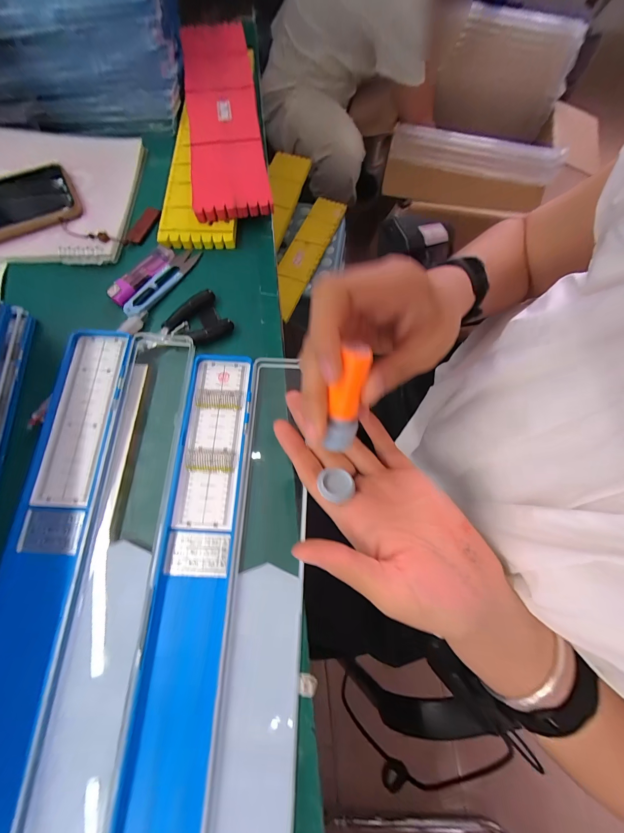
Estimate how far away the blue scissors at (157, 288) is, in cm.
31.4
